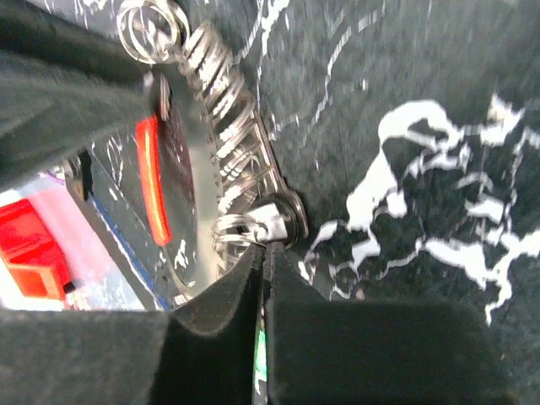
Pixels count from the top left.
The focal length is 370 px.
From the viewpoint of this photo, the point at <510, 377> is 0.102m away.
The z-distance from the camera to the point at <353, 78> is 0.103m.
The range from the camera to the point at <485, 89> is 0.080m.
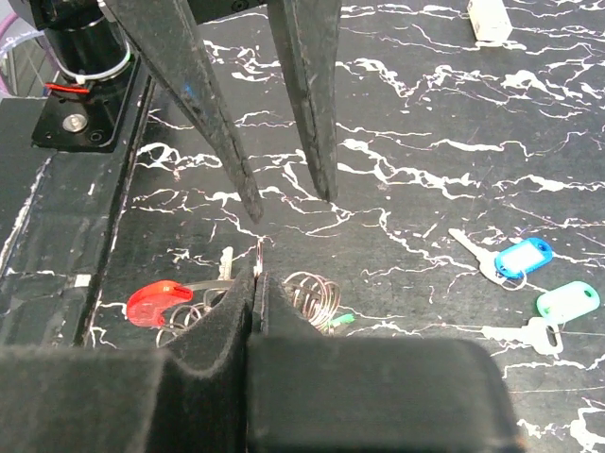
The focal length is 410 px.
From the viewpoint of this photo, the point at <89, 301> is 0.274m away.
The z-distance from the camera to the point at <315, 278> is 0.293m.
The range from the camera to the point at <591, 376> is 0.275m.
